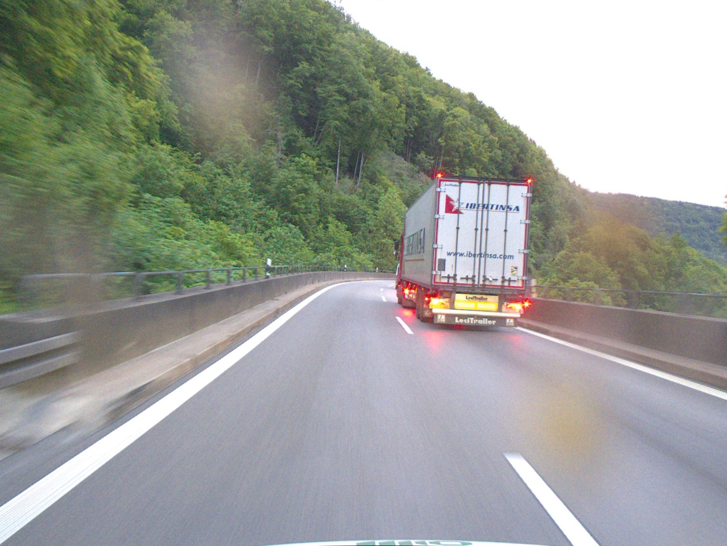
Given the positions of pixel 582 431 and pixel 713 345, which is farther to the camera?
pixel 713 345

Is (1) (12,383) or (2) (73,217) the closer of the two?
(1) (12,383)

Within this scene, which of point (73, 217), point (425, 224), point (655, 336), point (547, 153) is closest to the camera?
point (655, 336)

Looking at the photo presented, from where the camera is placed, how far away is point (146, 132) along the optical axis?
66.5 meters

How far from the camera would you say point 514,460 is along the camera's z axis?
602 centimetres

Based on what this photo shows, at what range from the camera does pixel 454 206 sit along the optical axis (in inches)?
733

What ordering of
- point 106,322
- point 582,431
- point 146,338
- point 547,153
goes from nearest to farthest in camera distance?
1. point 582,431
2. point 106,322
3. point 146,338
4. point 547,153

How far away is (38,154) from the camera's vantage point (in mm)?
15281

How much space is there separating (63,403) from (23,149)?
8.75m

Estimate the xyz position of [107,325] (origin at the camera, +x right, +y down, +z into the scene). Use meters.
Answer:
(-3.05, 0.60, 8.77)

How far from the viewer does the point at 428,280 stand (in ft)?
66.9

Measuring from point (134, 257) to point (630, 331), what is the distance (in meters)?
14.8

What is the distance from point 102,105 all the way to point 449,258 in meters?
19.5

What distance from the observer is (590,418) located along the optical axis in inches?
314

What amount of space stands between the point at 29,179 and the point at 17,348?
7894 mm

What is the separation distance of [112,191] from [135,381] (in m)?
9.81

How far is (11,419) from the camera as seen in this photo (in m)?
6.71

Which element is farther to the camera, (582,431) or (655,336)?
(655,336)

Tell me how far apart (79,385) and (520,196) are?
13.2m

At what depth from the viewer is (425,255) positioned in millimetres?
22141

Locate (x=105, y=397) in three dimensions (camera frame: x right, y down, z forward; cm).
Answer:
(-256, 118, 732)

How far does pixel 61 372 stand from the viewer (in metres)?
7.53

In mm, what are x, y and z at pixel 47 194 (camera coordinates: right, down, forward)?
(-6279, -1479, 14673)
